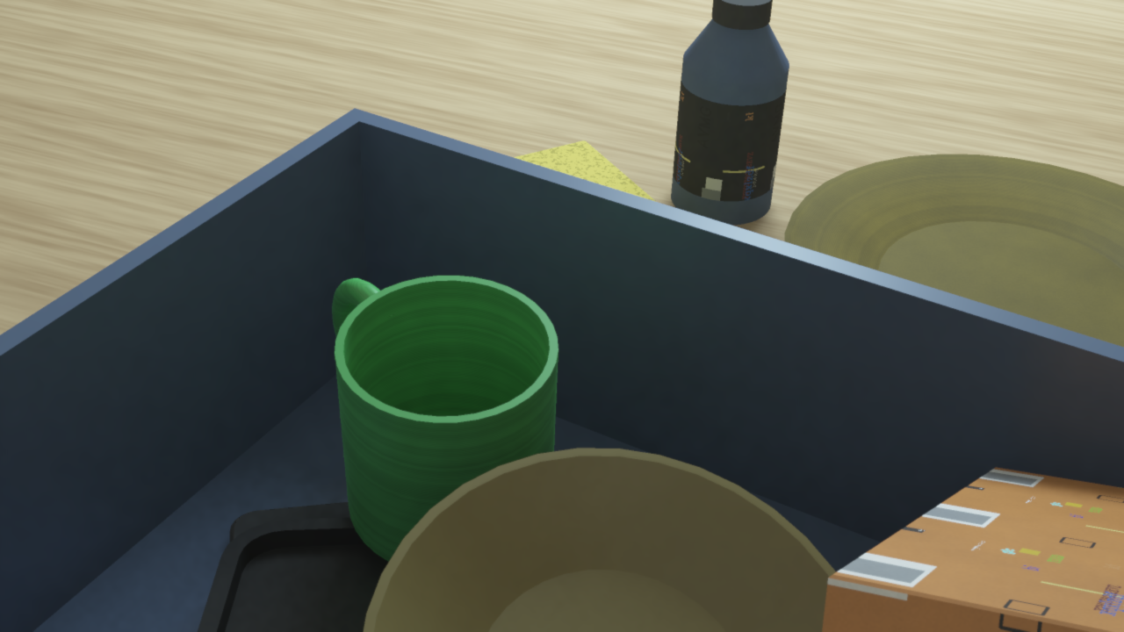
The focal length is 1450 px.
Tell me the distance from the camera to the bottle near 730,115. Answer in a sentence.
=> I'd estimate 0.746 m.
Looking at this photo, what's the depth of the mug near 436,373? Tell me briefly.
=> Estimated at 0.563 m.
Range to the spot at 323,168? Tell me briefly.
=> About 0.600 m from the camera.
Which sits closer to the camera, the spot at 905,23 or the spot at 795,484, in this frame? Tell me briefly.
=> Closer: the spot at 795,484
The spot at 654,483 — depth? Tell me briefly.
=> Somewhere near 0.466 m.
Which has the lower depth value, the spot at 371,495 or the spot at 765,460? Tell me briefly.
=> The spot at 371,495, it seems.
